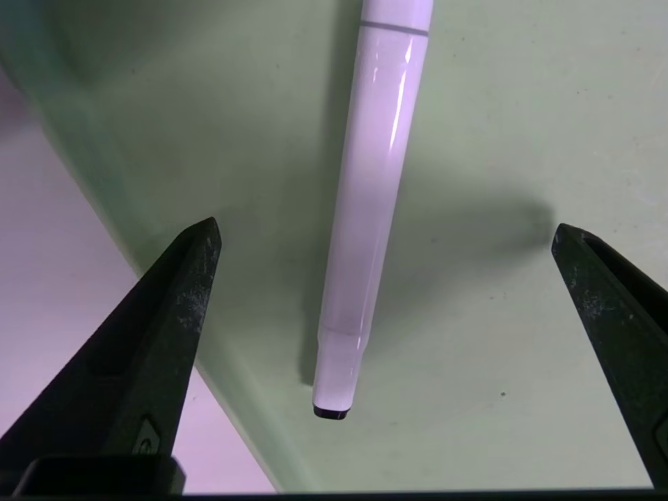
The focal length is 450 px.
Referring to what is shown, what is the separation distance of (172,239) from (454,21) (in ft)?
0.332

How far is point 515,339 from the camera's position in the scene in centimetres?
14.6

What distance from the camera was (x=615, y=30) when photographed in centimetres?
10.8

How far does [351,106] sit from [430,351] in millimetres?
85

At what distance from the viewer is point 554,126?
0.118m

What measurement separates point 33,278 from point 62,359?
0.109ft

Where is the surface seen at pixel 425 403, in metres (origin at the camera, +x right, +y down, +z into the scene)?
(0.033, 0.055, 0.160)

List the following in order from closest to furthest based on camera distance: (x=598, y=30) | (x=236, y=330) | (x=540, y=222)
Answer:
1. (x=598, y=30)
2. (x=540, y=222)
3. (x=236, y=330)

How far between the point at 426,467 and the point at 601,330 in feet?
0.342

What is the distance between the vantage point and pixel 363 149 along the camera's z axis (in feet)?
0.366

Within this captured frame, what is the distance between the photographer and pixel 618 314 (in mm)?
89

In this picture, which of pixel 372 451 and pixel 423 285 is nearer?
pixel 423 285

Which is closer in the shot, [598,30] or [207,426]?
[598,30]

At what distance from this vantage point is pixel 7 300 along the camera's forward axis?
158 millimetres

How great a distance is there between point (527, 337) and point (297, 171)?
0.302 ft

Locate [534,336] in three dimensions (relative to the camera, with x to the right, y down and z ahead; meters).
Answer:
(0.066, 0.028, 0.145)

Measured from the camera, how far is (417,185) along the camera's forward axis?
0.420ft

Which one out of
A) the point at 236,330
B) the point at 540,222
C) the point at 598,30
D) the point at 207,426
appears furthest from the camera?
the point at 207,426

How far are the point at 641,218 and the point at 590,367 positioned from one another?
54mm

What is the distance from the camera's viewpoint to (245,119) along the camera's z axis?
125 millimetres

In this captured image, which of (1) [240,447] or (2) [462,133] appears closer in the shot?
(2) [462,133]

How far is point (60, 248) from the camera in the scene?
14.8 centimetres

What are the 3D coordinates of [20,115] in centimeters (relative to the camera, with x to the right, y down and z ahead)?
(-9.0, -3.9, 13.2)
